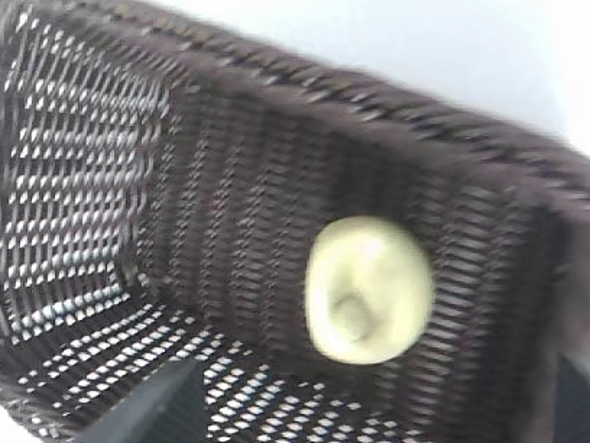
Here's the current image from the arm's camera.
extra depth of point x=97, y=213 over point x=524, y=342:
5.6 cm
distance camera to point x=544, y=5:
27.8 cm
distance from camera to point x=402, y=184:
30.4 cm
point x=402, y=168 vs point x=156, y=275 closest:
point x=402, y=168
